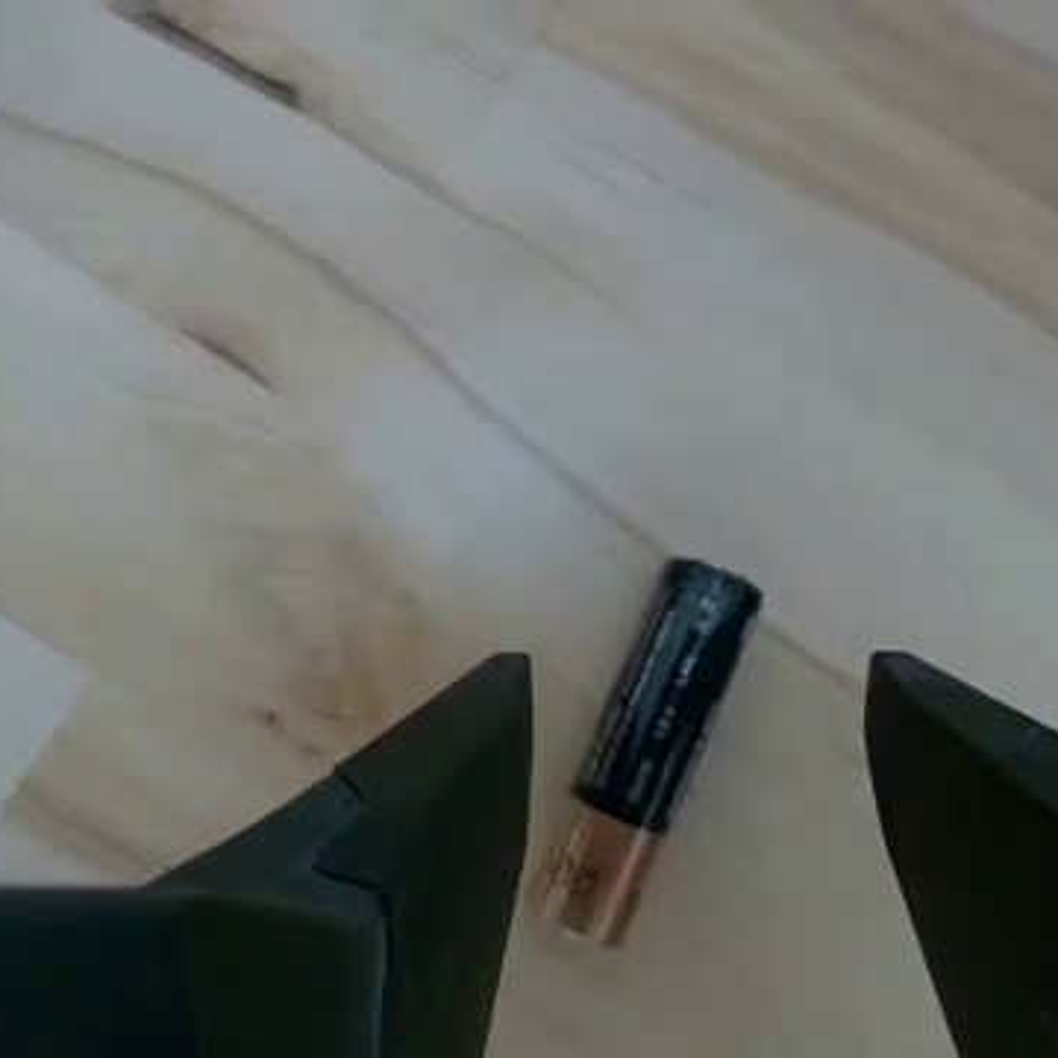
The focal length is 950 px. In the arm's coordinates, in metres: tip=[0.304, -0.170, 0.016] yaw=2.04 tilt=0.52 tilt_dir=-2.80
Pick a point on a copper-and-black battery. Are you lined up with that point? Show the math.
Copper-and-black battery: at (674, 677)
Going straight down, the gripper lands at: (682, 694)
Error right in the picture ≈ -0.001 m
Error up in the picture ≈ 0.002 m
Picture right, in the arm's axes = (cos(yaw), sin(yaw)) = (cos(2.04), sin(2.04)) = (-0.452, 0.892)
Picture up, in the arm's axes = (-sin(yaw), cos(yaw)) = (-0.892, -0.452)
Move = error right · picture right + error up · picture up = -0.001 · (-0.452, 0.892) + 0.002 · (-0.892, -0.452) = (-0.001, -0.002) m
Target = tip + move = (0.304, -0.170) + (-0.001, -0.002) = (0.303, -0.172) m
Distance to move = √((-0.001)² + (-0.002)²) = 0.002 m
Lined up (within 0.02 m)? 0.002 < 0.02, so yes
